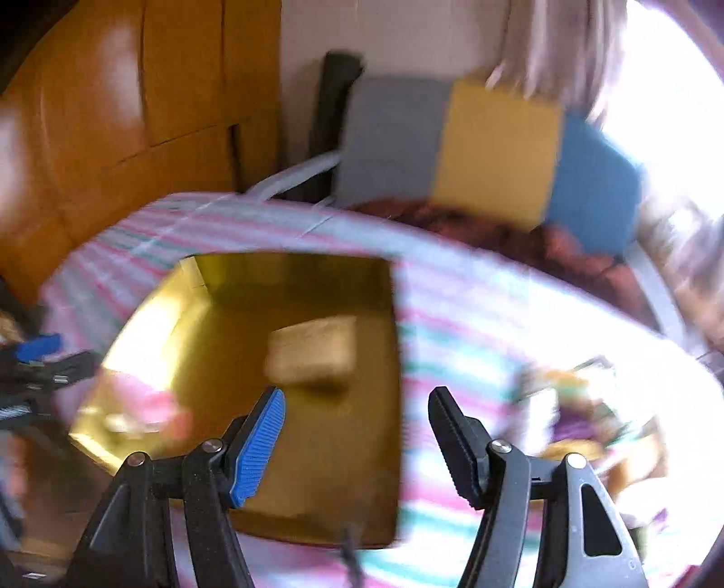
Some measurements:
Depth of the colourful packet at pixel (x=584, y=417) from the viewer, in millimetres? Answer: 191 millimeters
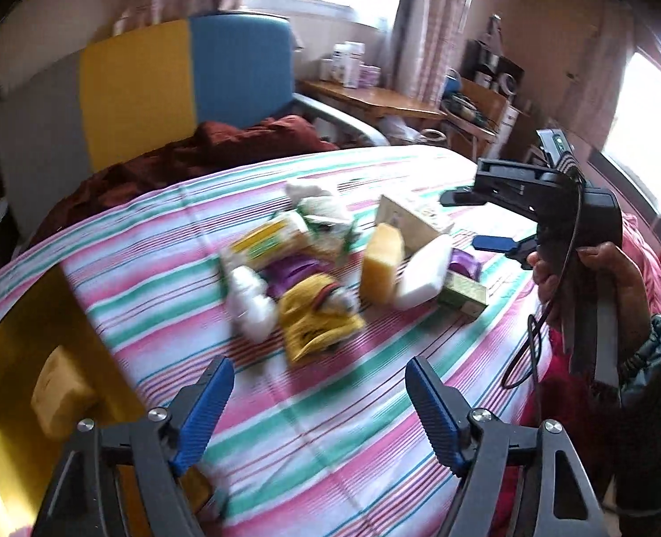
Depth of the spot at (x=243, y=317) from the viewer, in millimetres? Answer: 213 millimeters
